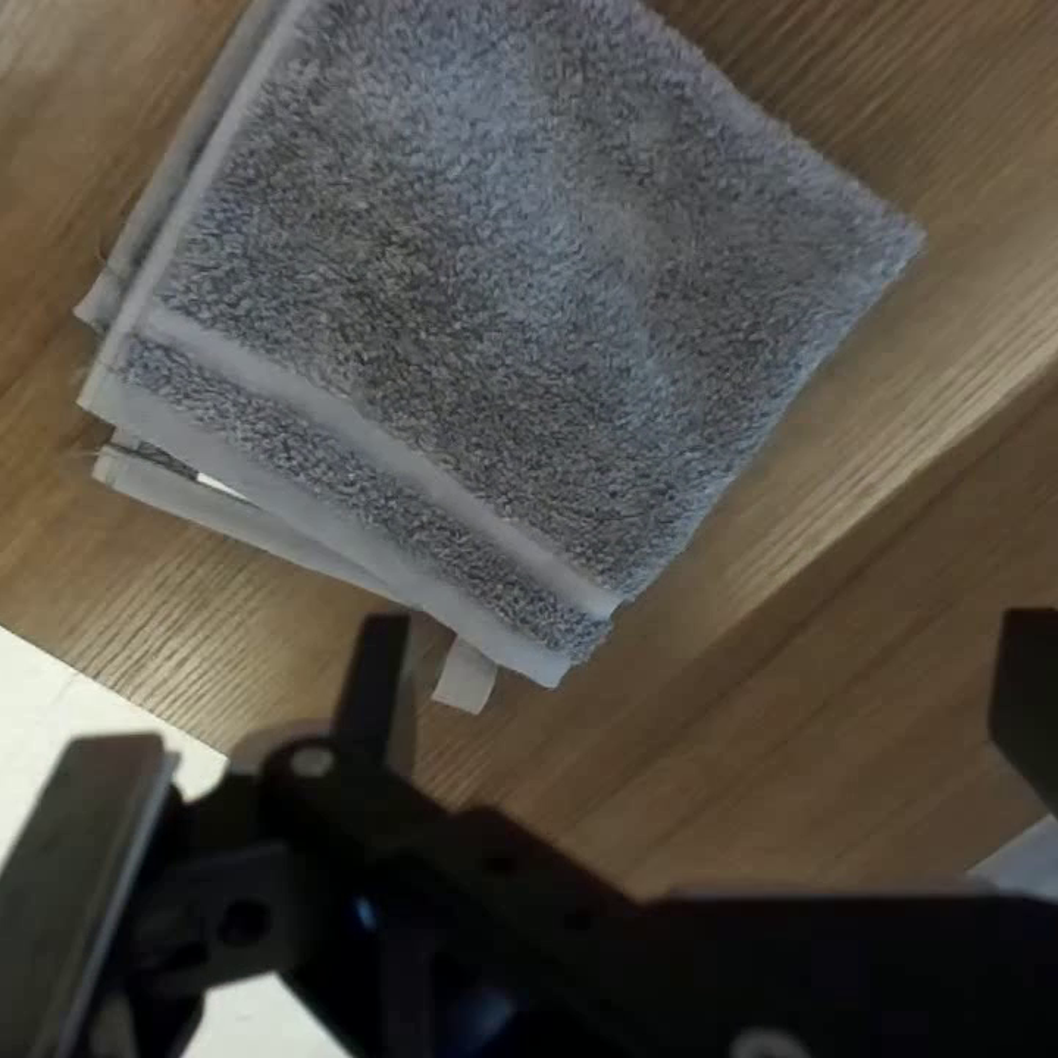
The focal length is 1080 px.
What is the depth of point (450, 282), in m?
0.304
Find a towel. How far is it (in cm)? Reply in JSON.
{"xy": [531, 294], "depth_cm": 30.8}
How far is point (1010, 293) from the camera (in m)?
0.323
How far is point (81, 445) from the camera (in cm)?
31.5
